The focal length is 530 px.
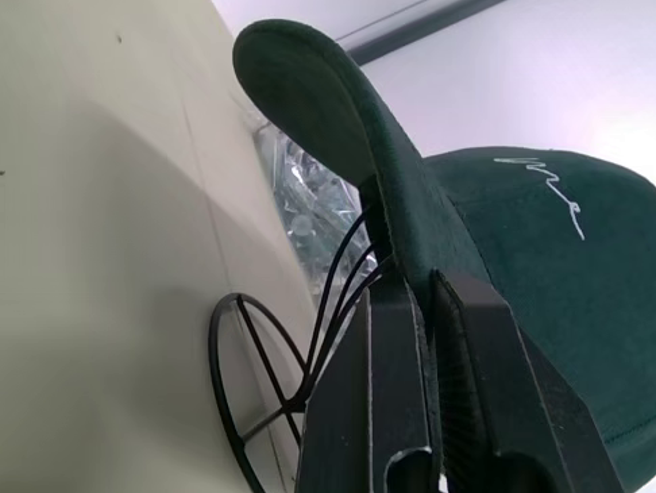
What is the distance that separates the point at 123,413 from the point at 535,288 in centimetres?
13.0

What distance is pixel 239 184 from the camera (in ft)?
1.424

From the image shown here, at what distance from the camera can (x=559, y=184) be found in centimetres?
19.9

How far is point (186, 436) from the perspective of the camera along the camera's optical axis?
18.2 centimetres

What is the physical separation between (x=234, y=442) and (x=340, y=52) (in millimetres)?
163

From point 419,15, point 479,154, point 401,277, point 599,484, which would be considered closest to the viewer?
point 599,484

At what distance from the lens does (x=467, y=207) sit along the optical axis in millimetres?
183

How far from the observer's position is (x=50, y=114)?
0.189 metres

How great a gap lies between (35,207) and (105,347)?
46mm

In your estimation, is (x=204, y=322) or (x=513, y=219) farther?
(x=204, y=322)

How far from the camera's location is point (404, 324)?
0.075 metres

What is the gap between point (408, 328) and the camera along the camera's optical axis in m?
0.074

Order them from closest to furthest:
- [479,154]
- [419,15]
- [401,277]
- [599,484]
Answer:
1. [599,484]
2. [401,277]
3. [479,154]
4. [419,15]

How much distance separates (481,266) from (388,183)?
0.230 ft

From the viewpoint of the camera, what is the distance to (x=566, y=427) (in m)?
0.061

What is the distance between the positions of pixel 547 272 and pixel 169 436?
0.133 metres

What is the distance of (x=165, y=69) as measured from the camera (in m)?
0.368

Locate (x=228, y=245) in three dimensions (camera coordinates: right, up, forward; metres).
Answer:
(-0.060, 0.001, 0.324)

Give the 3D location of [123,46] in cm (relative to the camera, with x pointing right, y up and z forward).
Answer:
(-11.6, 11.4, 30.4)

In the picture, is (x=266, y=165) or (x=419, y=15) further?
(x=419, y=15)

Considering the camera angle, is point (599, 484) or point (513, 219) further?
point (513, 219)

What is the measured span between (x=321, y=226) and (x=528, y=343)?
1.488 ft

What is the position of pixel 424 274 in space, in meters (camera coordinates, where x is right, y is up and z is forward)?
(0.017, -0.005, 0.093)
